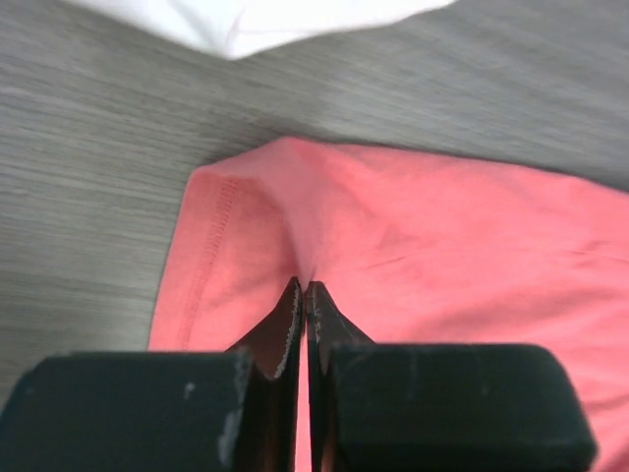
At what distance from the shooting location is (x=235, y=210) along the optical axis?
0.587 ft

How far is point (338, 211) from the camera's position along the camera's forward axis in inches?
7.14

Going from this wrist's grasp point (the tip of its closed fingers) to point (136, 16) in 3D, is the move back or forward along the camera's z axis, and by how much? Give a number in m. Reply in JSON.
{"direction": "back", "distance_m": 0.023}

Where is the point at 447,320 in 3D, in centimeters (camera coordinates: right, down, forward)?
(7.6, 4.7, 22.1)

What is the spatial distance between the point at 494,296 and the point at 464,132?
0.10m

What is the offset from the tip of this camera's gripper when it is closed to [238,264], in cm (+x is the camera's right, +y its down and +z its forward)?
(-3.4, -0.6, 4.0)

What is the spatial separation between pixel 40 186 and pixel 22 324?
7.0cm

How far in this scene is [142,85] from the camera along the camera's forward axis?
15.0 centimetres

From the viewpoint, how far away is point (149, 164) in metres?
0.16

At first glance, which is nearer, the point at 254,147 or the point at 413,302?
the point at 254,147

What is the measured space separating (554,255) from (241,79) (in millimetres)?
195

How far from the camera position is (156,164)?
6.41 inches

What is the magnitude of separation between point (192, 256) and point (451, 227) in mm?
130

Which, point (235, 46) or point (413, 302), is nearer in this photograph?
point (235, 46)

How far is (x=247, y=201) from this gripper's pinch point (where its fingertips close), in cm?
5.3

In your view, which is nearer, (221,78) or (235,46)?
(235,46)

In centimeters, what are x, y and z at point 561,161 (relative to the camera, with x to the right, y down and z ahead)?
(13.1, -4.1, 20.3)

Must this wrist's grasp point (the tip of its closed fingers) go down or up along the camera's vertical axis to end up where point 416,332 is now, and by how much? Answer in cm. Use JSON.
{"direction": "down", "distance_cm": 3.6}

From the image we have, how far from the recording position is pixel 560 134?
0.20 m

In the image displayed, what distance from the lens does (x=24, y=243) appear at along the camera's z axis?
0.16 metres

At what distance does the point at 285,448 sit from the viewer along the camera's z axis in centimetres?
6.8

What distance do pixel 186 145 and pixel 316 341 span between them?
0.11m

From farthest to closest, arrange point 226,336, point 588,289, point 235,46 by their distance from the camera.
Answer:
1. point 588,289
2. point 226,336
3. point 235,46

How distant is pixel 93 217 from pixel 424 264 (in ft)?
0.53

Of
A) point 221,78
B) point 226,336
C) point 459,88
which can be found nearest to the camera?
point 221,78

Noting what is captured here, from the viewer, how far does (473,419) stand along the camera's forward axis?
31 mm

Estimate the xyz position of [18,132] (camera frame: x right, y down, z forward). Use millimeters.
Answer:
(-115, -41, 148)
